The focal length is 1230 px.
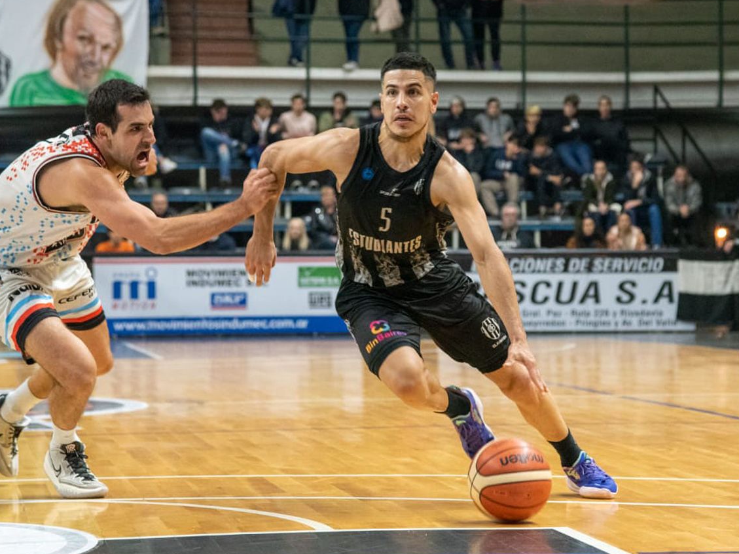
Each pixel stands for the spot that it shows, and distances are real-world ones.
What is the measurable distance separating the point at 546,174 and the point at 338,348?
5.89m

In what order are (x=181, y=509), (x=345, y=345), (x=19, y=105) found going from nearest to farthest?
(x=181, y=509) → (x=345, y=345) → (x=19, y=105)

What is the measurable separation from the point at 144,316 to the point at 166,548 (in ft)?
43.3

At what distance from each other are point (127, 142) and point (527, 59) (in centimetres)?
1899

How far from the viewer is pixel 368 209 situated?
232 inches

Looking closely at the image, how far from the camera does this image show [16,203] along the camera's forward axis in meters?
5.93

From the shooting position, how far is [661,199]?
800 inches

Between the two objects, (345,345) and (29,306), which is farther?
(345,345)

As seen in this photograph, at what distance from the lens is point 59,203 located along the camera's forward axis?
585 cm

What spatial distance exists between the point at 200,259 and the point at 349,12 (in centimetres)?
621

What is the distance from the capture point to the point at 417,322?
599cm

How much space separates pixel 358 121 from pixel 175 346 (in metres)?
5.65

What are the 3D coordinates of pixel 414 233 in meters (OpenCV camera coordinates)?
(0.21, -0.21, 5.90)

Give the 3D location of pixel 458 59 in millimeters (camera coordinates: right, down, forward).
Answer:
(1695, -4152, 23338)

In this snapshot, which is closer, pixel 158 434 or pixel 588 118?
pixel 158 434

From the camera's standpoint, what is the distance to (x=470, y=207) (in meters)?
5.66

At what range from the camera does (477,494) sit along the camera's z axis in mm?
5170

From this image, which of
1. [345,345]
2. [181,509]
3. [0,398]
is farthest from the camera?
[345,345]

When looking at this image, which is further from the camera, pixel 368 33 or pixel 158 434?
pixel 368 33

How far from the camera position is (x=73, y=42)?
1972 centimetres

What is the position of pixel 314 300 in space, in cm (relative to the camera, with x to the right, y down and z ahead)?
(-80, 34, 1790)

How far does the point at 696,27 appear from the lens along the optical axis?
2409 cm

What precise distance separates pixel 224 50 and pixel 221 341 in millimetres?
7463
